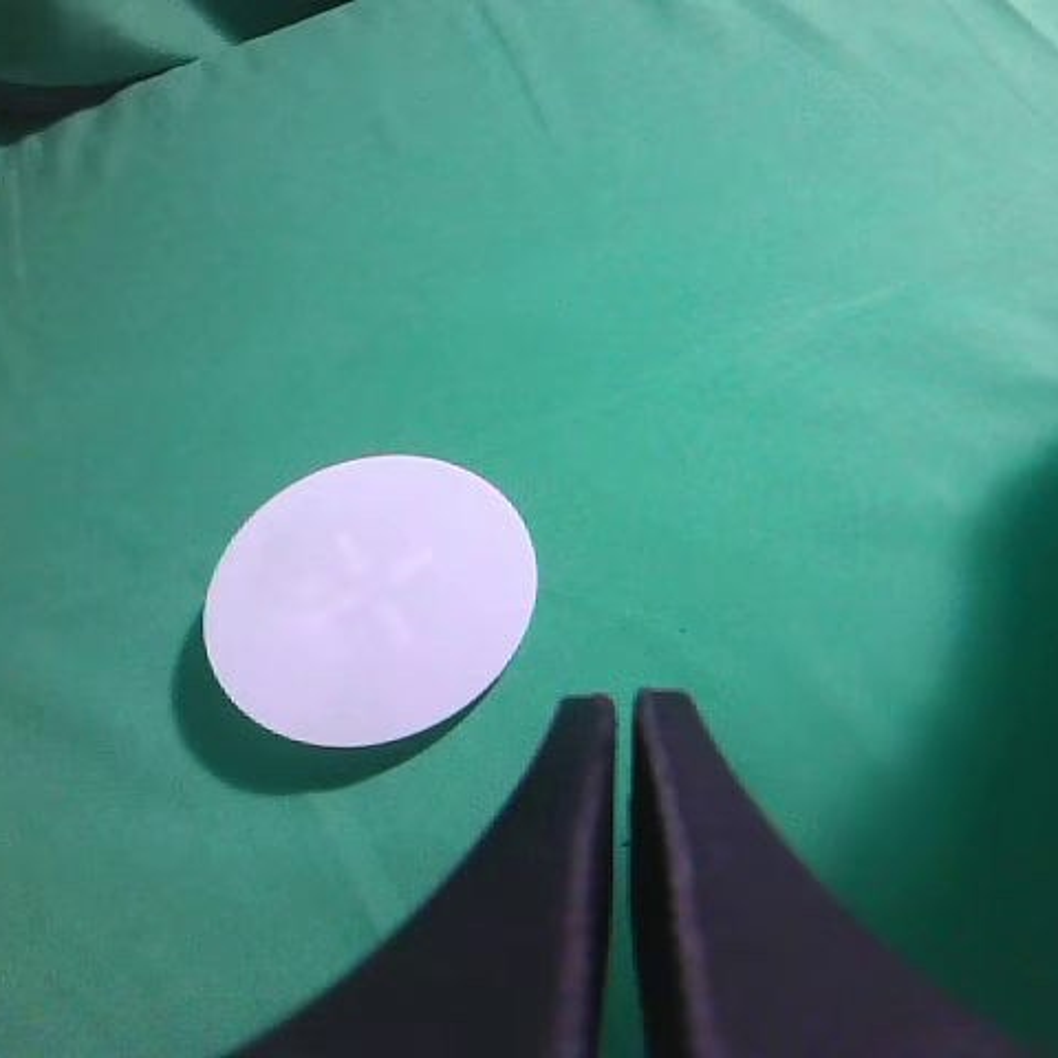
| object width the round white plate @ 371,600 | 11.8 cm |
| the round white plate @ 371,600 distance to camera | 38.4 cm |
